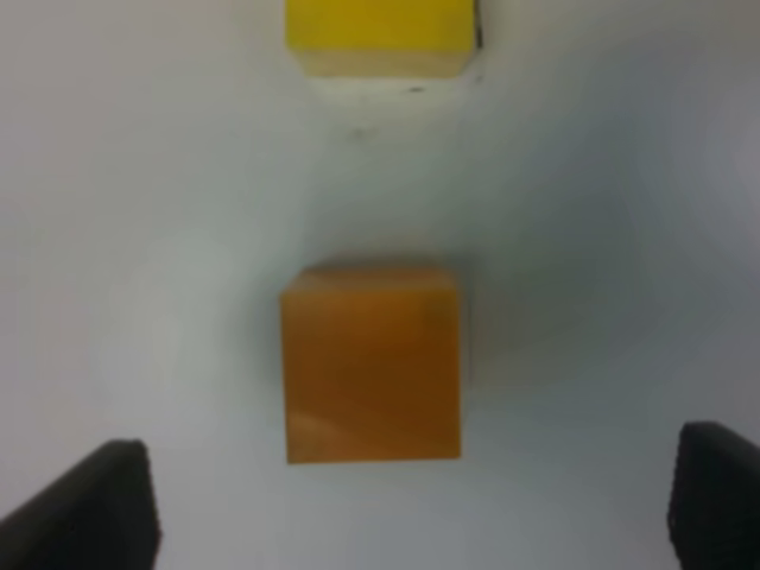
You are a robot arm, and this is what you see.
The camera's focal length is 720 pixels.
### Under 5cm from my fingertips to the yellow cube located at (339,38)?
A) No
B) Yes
A

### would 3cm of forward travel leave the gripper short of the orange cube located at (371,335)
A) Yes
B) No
A

